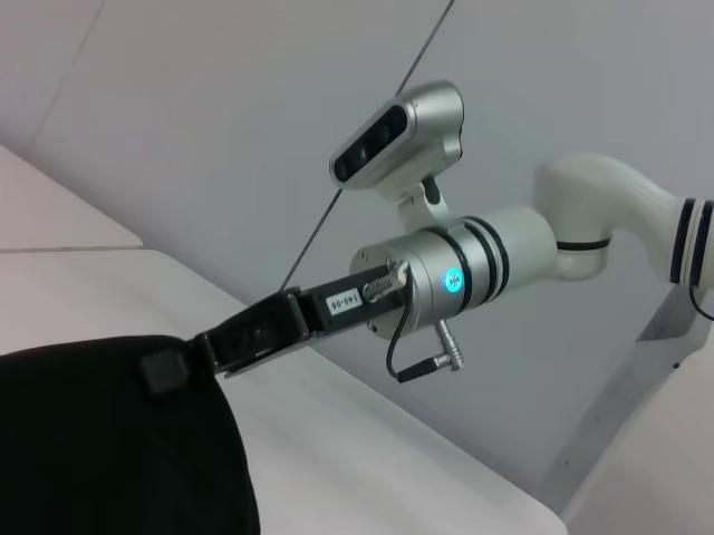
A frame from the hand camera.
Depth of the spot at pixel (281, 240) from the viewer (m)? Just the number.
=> 0.858
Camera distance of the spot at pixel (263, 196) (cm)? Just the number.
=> 85.7
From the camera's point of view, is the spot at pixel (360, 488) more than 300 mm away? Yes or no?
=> Yes.
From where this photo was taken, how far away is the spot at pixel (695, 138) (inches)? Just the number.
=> 30.0
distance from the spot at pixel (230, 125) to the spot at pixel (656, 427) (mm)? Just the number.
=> 1600
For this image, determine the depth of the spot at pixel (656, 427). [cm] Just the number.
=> 192.7
